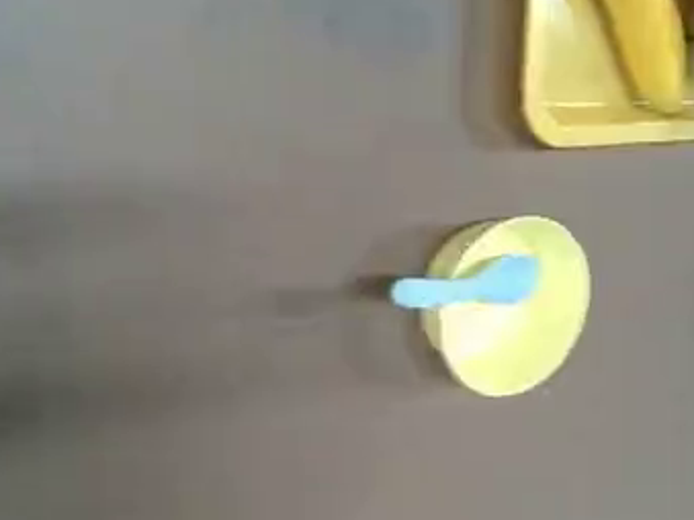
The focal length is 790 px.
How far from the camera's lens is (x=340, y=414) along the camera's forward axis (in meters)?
0.515

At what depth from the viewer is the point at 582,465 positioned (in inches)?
24.96

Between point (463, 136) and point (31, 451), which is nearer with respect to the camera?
point (31, 451)

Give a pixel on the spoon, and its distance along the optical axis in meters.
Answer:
(469, 285), 0.483 meters

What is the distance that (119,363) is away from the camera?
0.441 metres

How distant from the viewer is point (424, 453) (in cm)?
55.5

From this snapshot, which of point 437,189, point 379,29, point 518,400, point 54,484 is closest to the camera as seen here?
point 54,484

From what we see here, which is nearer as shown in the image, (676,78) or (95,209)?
(95,209)

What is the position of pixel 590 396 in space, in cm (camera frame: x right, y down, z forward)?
(19.5, 10.9, 62.0)

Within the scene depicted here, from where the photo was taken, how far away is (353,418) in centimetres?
52.1

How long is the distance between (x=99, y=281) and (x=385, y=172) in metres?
0.181

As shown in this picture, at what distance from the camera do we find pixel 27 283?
1.350 feet

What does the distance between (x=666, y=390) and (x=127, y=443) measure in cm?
45.1

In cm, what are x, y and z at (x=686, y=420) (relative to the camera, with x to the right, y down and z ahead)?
(30.3, 14.3, 68.4)

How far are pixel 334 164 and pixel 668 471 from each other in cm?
43.9

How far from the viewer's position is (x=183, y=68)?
42.6cm

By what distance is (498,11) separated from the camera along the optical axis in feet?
1.664

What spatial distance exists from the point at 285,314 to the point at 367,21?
0.582 ft
